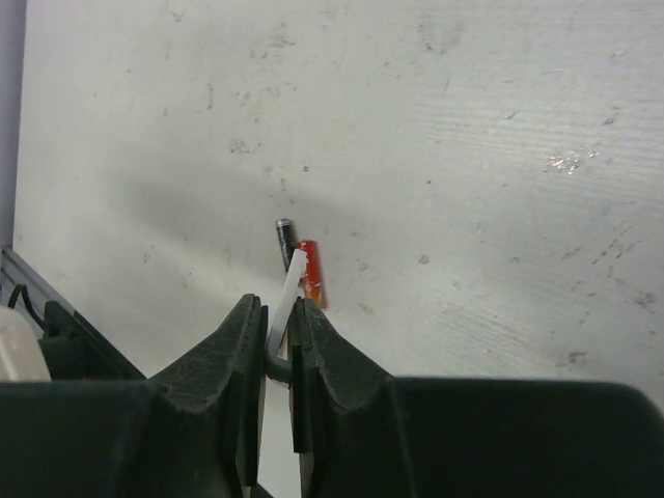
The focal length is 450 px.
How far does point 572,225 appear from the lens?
0.195 meters

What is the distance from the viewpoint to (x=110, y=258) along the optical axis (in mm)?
437

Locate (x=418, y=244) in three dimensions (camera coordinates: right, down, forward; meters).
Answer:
(0.044, -0.002, 0.237)

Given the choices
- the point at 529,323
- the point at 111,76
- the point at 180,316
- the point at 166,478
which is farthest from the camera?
the point at 111,76

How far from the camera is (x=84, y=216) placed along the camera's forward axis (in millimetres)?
471

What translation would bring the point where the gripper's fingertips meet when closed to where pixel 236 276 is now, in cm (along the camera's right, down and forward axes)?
(-5.2, 0.2, 17.4)

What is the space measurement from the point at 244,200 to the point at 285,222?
0.048 metres

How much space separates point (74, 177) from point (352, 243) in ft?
1.258

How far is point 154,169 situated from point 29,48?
14.05 inches

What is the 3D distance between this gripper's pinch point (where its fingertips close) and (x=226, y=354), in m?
0.058

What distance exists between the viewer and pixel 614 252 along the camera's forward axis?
0.187 metres

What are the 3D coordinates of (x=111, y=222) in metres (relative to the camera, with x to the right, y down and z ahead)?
(-0.223, -0.027, 0.434)

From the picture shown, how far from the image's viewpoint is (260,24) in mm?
297

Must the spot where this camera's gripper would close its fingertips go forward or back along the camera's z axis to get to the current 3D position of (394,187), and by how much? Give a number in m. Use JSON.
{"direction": "forward", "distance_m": 0.095}

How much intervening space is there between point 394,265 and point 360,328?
4.3 cm

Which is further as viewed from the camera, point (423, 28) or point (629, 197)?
point (423, 28)

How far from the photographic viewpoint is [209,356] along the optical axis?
0.292 feet

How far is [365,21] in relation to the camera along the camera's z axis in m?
0.250

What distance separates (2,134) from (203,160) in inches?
17.83

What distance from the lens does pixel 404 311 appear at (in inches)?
9.57

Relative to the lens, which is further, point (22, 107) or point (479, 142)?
point (22, 107)

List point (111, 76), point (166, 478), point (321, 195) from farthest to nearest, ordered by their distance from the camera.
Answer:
point (111, 76) → point (321, 195) → point (166, 478)

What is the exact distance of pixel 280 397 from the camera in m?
0.300

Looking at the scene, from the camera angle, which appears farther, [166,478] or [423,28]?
[423,28]

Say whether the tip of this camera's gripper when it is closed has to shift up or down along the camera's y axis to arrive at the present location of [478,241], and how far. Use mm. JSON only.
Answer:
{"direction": "up", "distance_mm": 22}

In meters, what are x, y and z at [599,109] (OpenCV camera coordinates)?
(0.105, -0.055, 0.188)

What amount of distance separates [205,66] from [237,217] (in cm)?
12.0
